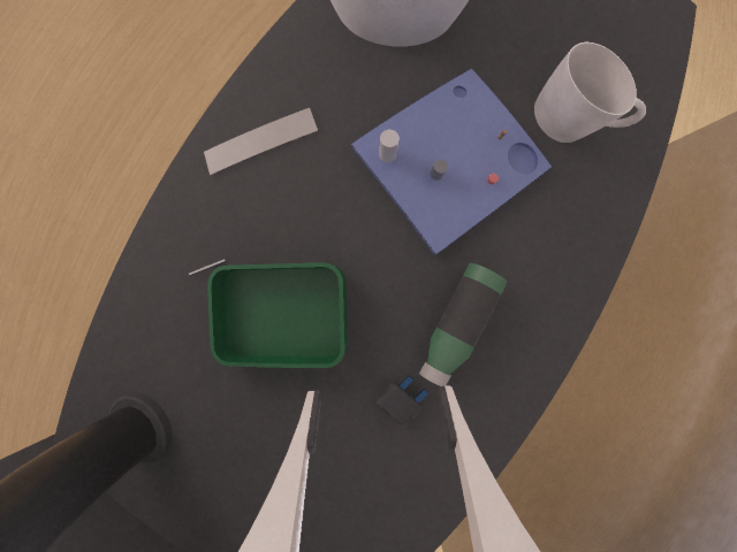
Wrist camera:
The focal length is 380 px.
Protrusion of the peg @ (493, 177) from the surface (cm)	0.9 centimeters
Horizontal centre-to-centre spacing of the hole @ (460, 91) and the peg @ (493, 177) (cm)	10.9 centimeters
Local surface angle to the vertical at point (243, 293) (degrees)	90°
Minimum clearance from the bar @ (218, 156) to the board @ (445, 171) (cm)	4.3 centimeters
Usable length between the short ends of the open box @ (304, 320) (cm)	12.9 centimeters
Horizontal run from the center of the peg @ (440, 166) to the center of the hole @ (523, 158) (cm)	10.2 centimeters
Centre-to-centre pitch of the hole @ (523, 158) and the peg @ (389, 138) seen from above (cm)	15.0 centimeters
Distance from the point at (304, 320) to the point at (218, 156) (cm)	21.0 centimeters
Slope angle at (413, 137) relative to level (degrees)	0°
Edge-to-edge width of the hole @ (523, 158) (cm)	3.7 centimeters
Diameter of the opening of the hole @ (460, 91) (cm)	1.6 centimeters
